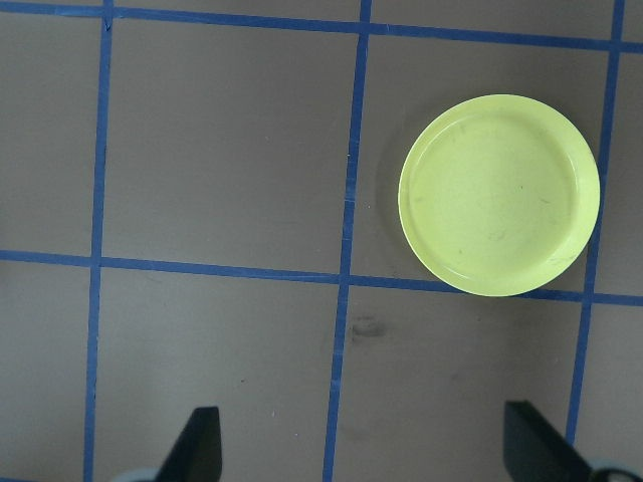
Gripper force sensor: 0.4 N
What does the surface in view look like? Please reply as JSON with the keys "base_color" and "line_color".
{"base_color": "grey", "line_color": "blue"}
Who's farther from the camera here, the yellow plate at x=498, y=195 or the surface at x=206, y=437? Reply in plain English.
Comparing the surface at x=206, y=437 and the yellow plate at x=498, y=195, the more distant object is the yellow plate at x=498, y=195.
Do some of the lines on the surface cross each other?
Yes, they do
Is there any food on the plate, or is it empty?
It's empty
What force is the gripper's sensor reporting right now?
The gripper's force sensor reads 0.4 N.
